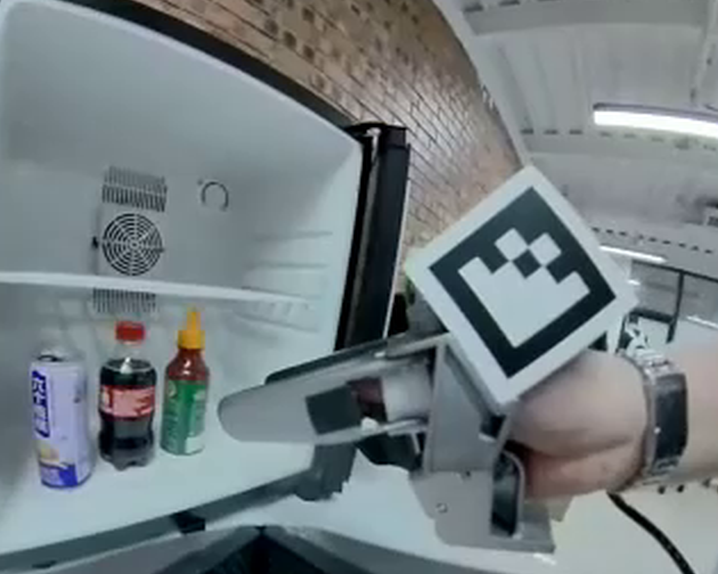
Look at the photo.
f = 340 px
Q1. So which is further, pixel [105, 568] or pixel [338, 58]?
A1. pixel [338, 58]

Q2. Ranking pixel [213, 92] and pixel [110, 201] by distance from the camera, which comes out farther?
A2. pixel [110, 201]

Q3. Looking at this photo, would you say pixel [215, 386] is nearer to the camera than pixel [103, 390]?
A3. no

